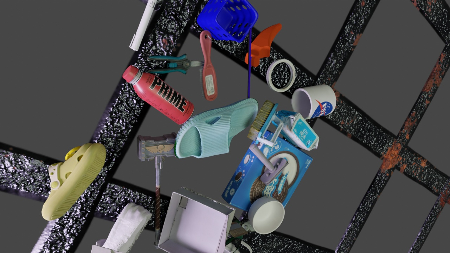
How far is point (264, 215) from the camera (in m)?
0.89
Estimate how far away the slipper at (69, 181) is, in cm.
70.2
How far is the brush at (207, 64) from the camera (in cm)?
79.1
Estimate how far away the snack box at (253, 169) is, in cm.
96.1
